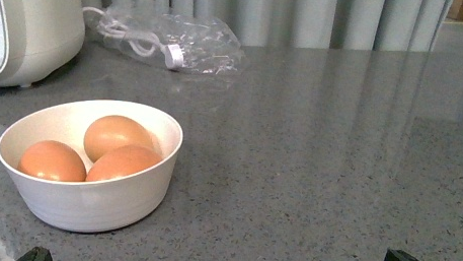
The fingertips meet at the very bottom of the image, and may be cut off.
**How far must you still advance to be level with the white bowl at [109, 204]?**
Something like 0.115 metres.

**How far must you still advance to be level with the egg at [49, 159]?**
Something like 0.142 metres.

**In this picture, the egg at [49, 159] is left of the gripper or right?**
I'm going with left.

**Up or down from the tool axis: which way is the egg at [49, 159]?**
It's down in the gripper's frame.

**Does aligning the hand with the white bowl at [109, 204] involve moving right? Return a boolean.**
false

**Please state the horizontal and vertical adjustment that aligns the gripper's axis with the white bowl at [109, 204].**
It's 0.047 metres left and 0.064 metres down.

